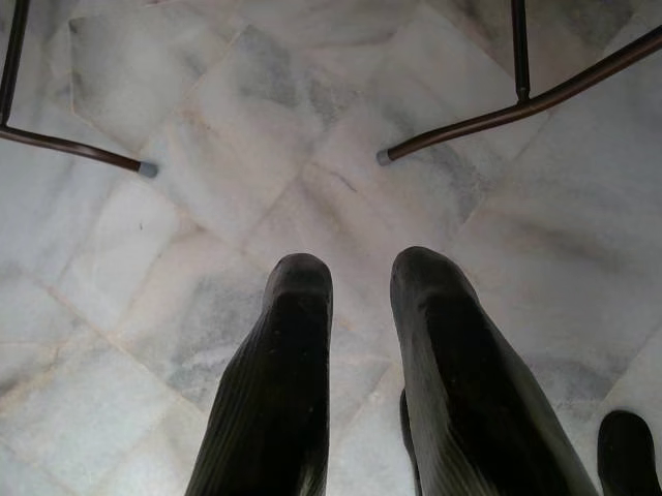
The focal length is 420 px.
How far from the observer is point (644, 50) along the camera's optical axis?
434 millimetres

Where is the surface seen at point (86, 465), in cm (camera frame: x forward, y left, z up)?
(69.2, 40.5, -35.6)

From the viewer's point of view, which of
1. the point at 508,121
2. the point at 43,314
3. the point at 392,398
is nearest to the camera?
the point at 508,121

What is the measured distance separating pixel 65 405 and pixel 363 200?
2.005ft

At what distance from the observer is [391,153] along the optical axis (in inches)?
27.36

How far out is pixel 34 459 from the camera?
704 millimetres

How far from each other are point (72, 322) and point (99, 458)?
0.231 metres

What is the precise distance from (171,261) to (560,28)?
0.806 m

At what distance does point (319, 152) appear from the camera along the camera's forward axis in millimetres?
747

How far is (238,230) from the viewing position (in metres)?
0.734

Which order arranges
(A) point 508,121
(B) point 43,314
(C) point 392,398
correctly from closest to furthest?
1. (A) point 508,121
2. (C) point 392,398
3. (B) point 43,314

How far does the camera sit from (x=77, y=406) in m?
0.711

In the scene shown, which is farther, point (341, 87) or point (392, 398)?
point (341, 87)

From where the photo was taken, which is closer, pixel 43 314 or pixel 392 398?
pixel 392 398

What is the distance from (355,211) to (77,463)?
2.033 feet

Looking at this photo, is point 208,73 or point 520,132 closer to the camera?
point 520,132

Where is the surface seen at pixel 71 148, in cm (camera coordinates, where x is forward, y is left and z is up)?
(69.5, 43.1, 16.5)

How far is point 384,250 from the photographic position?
0.702 meters

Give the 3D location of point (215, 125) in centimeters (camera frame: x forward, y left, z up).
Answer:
(78.3, 21.8, 22.8)

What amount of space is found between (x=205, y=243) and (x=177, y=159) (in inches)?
6.76

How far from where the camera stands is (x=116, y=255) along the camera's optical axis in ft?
2.465

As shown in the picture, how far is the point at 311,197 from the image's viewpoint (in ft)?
2.401

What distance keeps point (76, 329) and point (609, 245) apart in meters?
0.900
